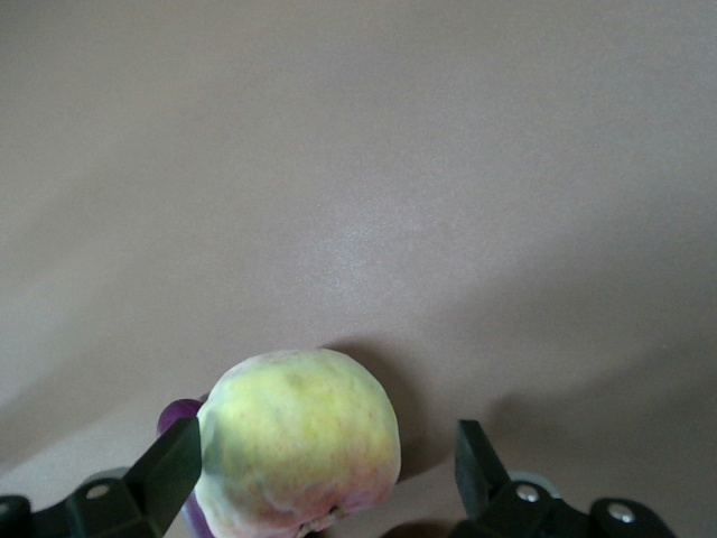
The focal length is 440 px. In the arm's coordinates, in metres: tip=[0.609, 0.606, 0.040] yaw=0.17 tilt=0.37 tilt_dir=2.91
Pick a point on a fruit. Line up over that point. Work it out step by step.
Fruit: at (303, 451)
Going straight down, the gripper lands at: (332, 428)
Error right in the picture ≈ -0.002 m
Error up in the picture ≈ -0.002 m
Picture right, in the arm's axes = (cos(yaw), sin(yaw)) = (cos(0.17), sin(0.17)) = (0.986, 0.169)
Picture up, in the arm's axes = (-sin(yaw), cos(yaw)) = (-0.169, 0.986)
Move = error right × picture right + error up × picture up = -0.002 × (0.986, 0.169) + (-0.002) × (-0.169, 0.986) = (-0.002, -0.002) m
Goal = tip + move = (0.609, 0.606) + (-0.002, -0.002) = (0.607, 0.604) m
Length of the move = √((-0.002)² + (-0.002)²) = 0.003 m
Lined up already (within 0.02 m)? 0.003 < 0.02, so yes
